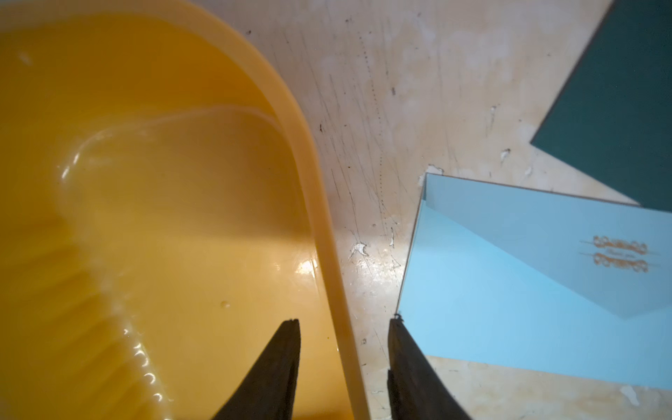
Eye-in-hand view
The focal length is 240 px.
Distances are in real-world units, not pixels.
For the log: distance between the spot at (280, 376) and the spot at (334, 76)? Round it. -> The vector from the spot at (280, 376) to the spot at (334, 76) has a length of 0.12 meters.
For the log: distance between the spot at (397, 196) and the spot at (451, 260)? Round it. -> The vector from the spot at (397, 196) to the spot at (451, 260) has a length of 0.05 meters.
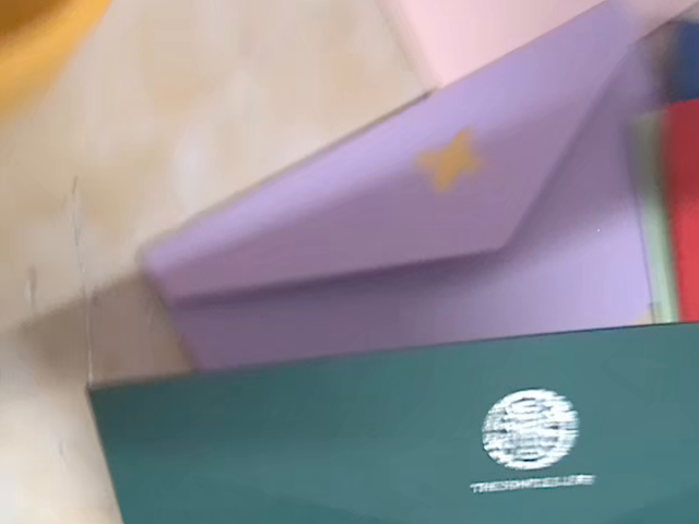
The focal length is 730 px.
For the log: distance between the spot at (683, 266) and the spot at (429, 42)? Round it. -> The vector from the spot at (683, 266) to the spot at (429, 42) has a length of 0.13 meters.
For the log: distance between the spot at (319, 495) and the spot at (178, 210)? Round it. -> The vector from the spot at (319, 495) to the spot at (178, 210) has a length of 0.10 meters.
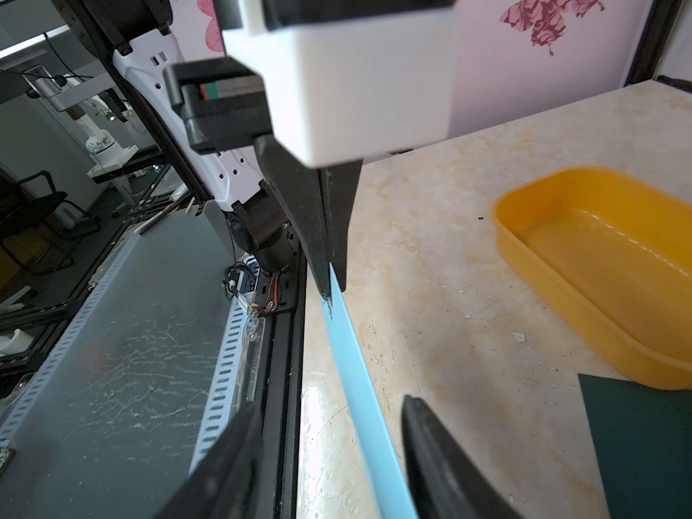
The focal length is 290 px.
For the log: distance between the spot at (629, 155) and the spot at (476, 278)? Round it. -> The vector from the spot at (629, 155) to the spot at (476, 278) has a length of 0.33 meters.
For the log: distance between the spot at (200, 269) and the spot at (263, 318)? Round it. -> The vector from the spot at (200, 269) to the spot at (263, 318) has a length of 0.22 meters.
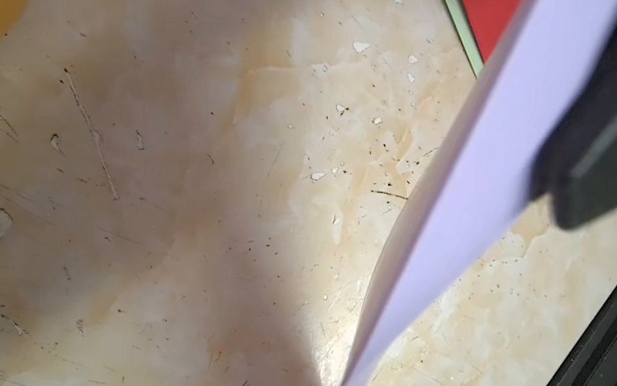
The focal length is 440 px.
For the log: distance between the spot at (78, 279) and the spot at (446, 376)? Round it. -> The vector from the spot at (78, 279) to the spot at (446, 376) has a length of 0.20 meters.
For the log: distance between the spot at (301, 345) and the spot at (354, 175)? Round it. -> The vector from the spot at (301, 345) to the spot at (354, 175) has a length of 0.09 meters.
